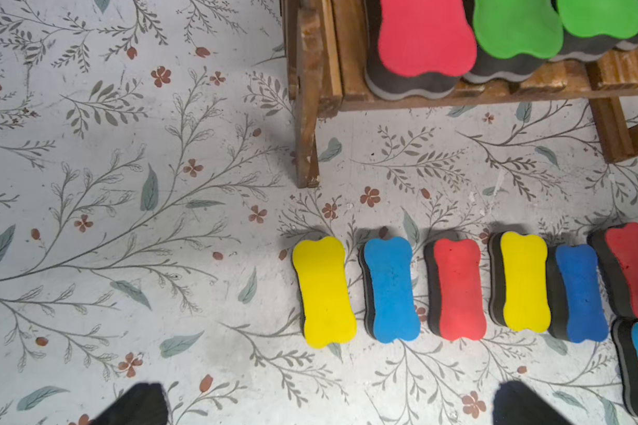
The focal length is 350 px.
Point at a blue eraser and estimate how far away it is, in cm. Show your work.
Pixel: (391, 317)
Endpoints: (366, 292), (411, 287)
Size in pixels = √((411 − 366)² + (292 − 287)²) = 45 px
Actual size ≈ 3.4 cm
Distance from the camera = focal length × actual size / size in pixels = 350 × 3.4 / 45 = 26.4 cm
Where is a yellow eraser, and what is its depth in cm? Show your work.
Pixel: (319, 257)
Endpoints: (301, 296), (346, 289)
Size in pixels = √((346 − 301)² + (296 − 289)²) = 46 px
Actual size ≈ 3.3 cm
Distance from the camera = focal length × actual size / size in pixels = 350 × 3.3 / 46 = 25.1 cm
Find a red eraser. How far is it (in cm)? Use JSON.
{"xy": [426, 36], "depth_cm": 12.6}
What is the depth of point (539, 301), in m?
0.27
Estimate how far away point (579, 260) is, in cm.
27.6
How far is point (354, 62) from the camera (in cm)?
14.5
